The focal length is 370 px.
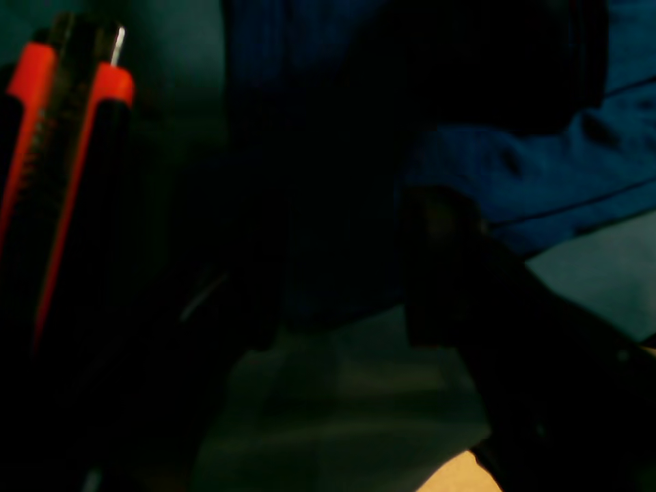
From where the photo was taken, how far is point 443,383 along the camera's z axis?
18.0 centimetres

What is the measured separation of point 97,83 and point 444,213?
0.399 feet

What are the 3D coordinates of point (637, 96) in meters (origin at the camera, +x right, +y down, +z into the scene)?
(0.201, -0.097, 0.224)

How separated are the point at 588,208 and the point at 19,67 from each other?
263 mm

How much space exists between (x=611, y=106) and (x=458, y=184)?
0.131 m

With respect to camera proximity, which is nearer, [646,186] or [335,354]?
[335,354]

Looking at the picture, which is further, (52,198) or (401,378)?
(401,378)

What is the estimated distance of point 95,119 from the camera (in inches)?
5.04

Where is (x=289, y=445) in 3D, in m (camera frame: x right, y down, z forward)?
(-0.016, 0.083, 0.155)

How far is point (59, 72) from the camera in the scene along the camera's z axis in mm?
131

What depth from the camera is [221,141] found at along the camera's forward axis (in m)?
0.153

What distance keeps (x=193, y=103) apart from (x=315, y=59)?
0.183ft

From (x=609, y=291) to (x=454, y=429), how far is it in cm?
13.5

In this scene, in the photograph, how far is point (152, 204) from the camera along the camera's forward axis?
0.472 ft

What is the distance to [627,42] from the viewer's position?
21.9 cm

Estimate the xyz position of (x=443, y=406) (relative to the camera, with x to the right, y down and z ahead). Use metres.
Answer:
(0.058, 0.081, 0.180)

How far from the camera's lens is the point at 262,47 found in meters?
0.160

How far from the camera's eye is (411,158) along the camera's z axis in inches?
6.59

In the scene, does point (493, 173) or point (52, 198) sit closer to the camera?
point (52, 198)

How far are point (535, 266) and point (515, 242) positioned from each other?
3.1 cm

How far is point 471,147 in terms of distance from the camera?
176 mm
